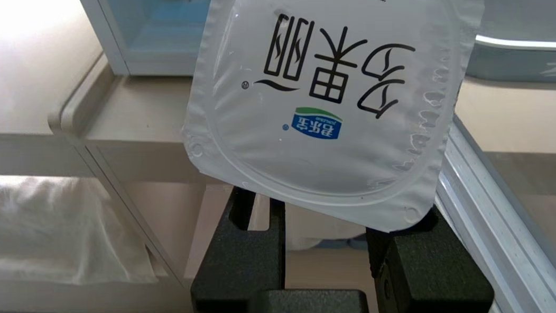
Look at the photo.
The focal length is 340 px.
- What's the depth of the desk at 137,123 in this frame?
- 17.5 inches.
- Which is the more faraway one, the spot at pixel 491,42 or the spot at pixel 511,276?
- The spot at pixel 491,42.
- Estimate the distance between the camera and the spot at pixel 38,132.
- 17.2 inches.
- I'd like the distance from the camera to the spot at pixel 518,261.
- 9.4 inches.
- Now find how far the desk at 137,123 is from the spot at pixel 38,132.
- 4.8 inches.
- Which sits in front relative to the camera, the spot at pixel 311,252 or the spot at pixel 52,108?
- The spot at pixel 52,108.
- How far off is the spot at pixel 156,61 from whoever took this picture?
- 18.4 inches.
